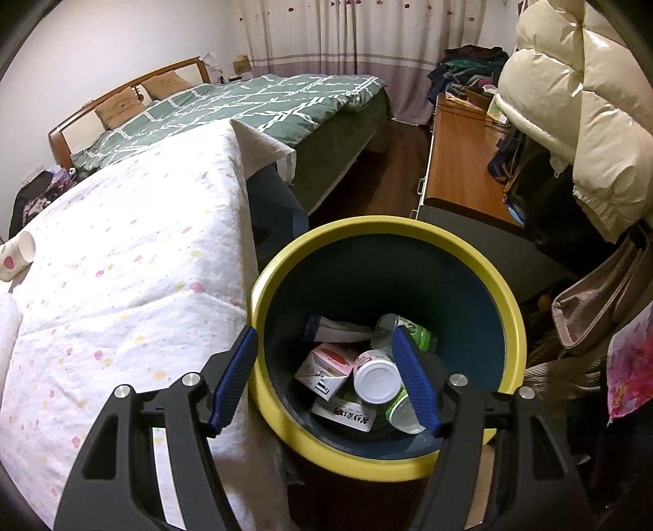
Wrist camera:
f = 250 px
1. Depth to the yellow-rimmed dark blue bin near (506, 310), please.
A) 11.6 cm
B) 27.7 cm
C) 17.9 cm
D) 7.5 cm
C)
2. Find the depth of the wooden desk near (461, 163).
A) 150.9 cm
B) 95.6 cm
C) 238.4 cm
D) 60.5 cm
D)
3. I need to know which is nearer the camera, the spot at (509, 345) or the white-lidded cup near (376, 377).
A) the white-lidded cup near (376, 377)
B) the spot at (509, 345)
B)
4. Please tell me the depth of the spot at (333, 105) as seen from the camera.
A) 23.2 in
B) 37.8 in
B)
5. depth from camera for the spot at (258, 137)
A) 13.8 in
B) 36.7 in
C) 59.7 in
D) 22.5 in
A)
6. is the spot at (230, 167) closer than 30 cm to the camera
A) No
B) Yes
B)
